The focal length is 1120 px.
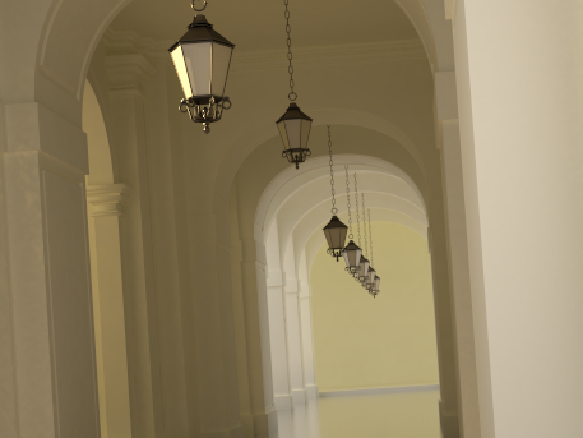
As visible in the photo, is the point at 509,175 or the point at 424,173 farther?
the point at 424,173

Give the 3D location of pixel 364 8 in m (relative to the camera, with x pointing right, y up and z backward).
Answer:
(1.09, 3.07, -16.69)

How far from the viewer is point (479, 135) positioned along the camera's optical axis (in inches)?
209

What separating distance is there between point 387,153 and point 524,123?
58.3ft

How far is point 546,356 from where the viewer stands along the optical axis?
5147mm

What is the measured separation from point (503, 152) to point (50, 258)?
598 centimetres

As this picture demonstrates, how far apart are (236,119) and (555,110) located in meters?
13.8

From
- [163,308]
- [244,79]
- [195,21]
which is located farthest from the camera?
[244,79]

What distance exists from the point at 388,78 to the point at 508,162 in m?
13.5

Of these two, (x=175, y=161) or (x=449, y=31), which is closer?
(x=449, y=31)

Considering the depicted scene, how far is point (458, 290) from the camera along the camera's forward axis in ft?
31.8

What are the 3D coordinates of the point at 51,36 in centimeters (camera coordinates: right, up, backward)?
(-217, 165, -1063)

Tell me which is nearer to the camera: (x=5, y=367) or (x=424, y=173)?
(x=5, y=367)

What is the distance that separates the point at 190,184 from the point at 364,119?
10.3ft

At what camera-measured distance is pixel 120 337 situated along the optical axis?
54.1 ft

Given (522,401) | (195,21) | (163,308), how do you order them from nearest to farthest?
(522,401)
(195,21)
(163,308)

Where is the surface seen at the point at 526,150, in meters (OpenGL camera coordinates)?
(1.11, 0.33, -5.27)

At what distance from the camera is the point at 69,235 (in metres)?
10.9

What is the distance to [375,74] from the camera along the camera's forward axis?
18643 millimetres

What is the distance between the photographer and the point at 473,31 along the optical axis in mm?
5361

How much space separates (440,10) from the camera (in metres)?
9.97

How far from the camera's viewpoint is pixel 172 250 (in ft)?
58.0

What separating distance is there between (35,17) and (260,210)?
13.5 meters
